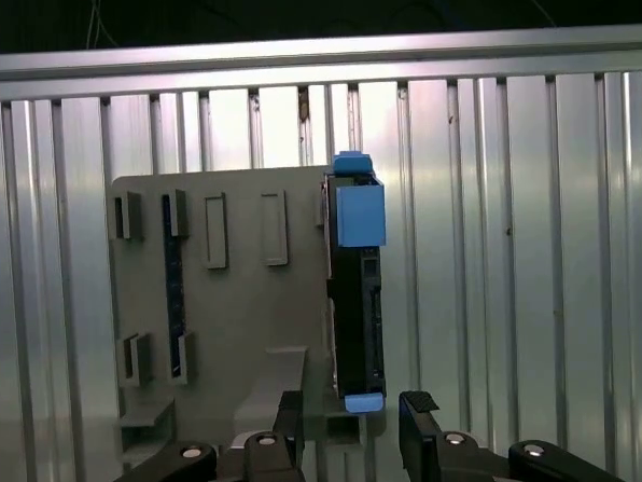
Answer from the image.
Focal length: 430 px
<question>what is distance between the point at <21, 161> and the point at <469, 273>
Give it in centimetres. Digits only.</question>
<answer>37.5</answer>
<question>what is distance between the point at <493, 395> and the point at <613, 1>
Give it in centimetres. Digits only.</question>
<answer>133.1</answer>
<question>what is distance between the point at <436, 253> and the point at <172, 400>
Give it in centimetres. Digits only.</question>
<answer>24.2</answer>
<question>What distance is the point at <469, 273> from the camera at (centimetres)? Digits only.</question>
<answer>34.5</answer>
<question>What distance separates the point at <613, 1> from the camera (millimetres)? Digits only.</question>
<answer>1177</answer>
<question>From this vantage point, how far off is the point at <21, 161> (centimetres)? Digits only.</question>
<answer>34.6</answer>
